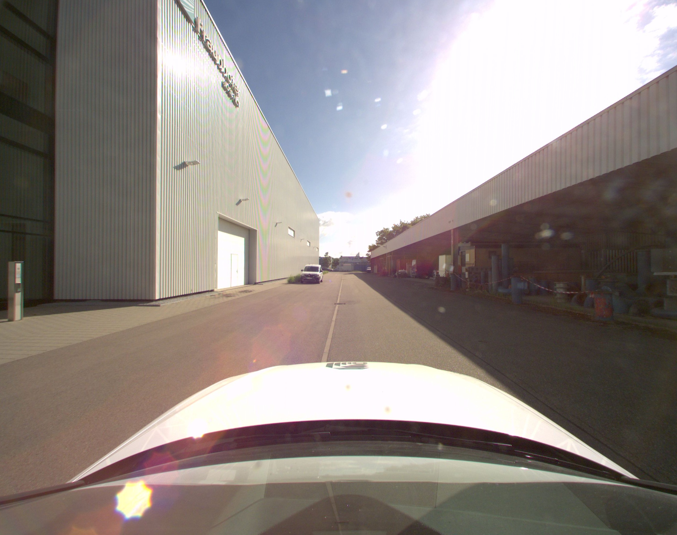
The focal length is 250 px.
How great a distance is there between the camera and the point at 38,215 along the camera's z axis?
9.60 meters

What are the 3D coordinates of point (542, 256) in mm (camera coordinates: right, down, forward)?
(13867, -658, 17659)

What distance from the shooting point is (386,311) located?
866 cm

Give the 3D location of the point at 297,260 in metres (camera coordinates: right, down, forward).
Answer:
(-6.87, -0.79, 37.67)

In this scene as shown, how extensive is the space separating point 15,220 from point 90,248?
3.13m

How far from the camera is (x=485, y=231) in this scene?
24355mm

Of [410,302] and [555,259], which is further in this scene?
[555,259]

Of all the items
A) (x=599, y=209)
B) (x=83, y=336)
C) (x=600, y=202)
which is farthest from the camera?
(x=599, y=209)

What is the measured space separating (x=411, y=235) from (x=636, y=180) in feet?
59.4

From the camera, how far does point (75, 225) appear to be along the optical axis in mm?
9610

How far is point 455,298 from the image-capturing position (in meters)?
11.3

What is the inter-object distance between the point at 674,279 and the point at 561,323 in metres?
3.19

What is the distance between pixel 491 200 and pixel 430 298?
564 cm

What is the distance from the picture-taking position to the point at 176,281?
424 inches

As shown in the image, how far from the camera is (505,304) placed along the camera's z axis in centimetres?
932

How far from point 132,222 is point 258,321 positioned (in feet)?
22.7

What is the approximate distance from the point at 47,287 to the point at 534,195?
61.2ft

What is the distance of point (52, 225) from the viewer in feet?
31.5

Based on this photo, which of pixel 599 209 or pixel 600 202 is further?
pixel 599 209

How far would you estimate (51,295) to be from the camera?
376 inches

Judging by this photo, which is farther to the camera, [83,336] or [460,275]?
[460,275]

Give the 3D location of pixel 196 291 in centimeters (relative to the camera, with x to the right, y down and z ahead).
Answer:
(-707, 123, 1223)

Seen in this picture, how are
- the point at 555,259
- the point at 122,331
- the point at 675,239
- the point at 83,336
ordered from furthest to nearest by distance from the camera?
the point at 555,259, the point at 675,239, the point at 122,331, the point at 83,336
